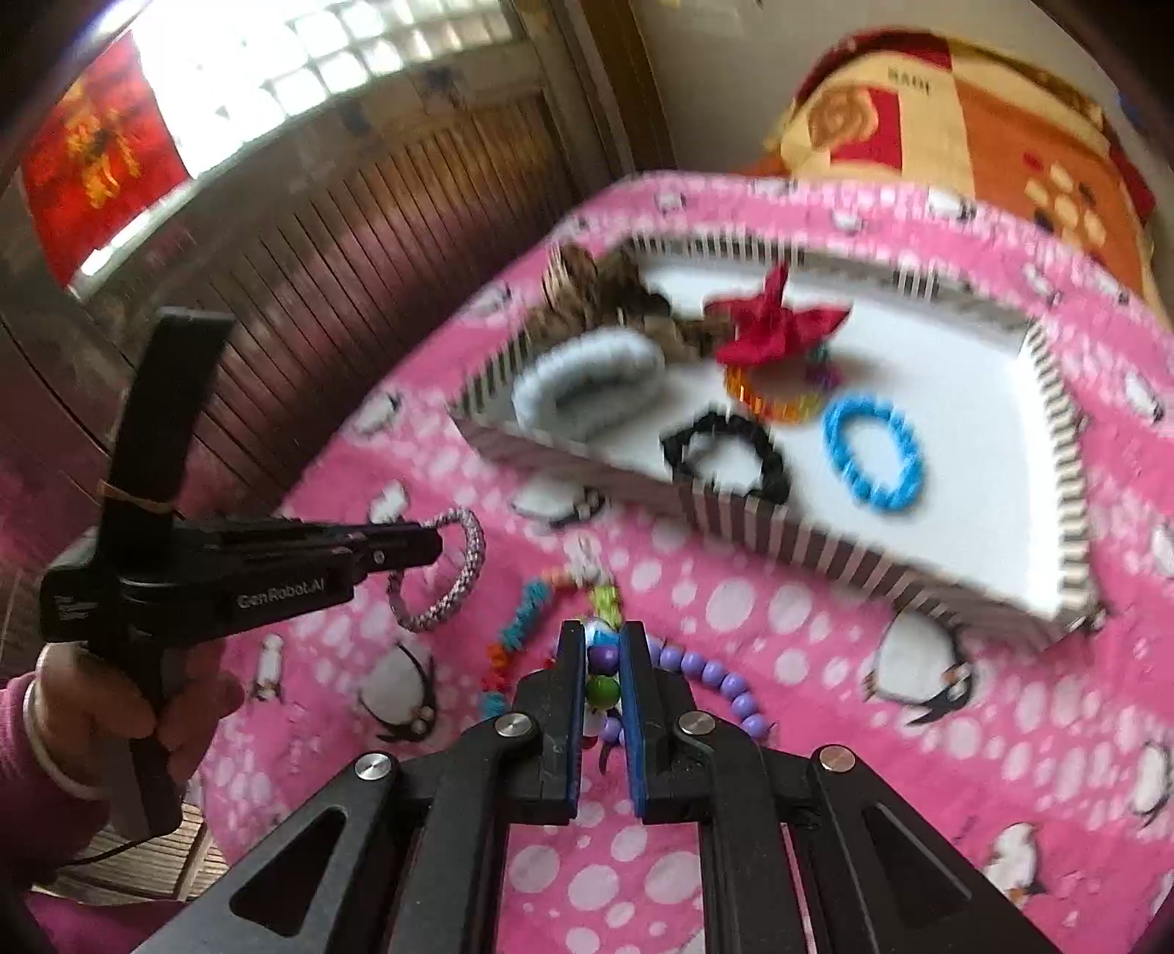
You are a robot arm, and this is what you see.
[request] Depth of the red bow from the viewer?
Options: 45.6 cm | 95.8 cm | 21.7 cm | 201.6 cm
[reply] 21.7 cm
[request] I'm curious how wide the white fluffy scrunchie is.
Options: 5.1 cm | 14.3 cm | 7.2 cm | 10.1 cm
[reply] 5.1 cm
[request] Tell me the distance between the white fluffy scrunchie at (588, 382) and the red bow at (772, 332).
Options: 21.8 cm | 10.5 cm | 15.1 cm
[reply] 10.5 cm
